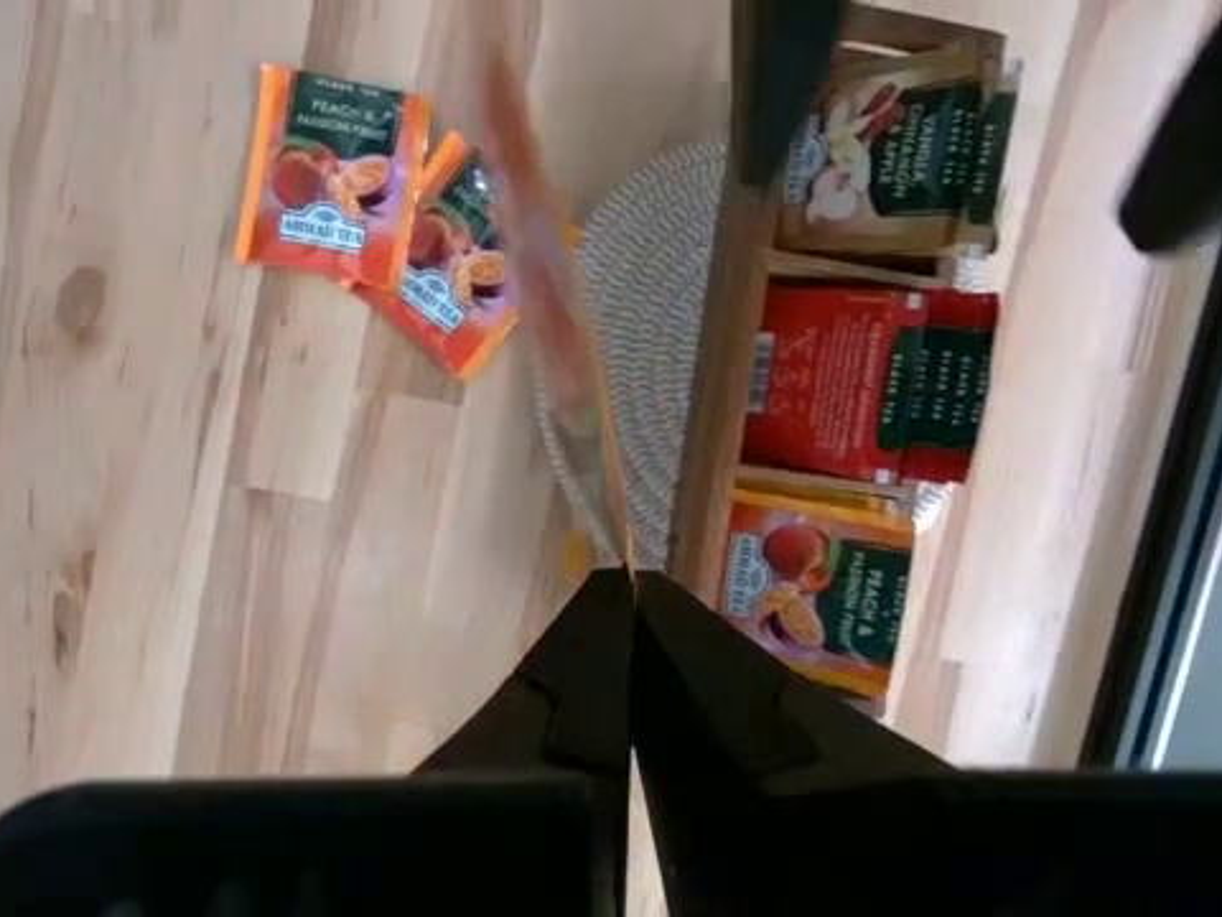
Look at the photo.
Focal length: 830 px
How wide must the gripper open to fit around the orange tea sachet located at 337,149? I'd estimate 7 cm.
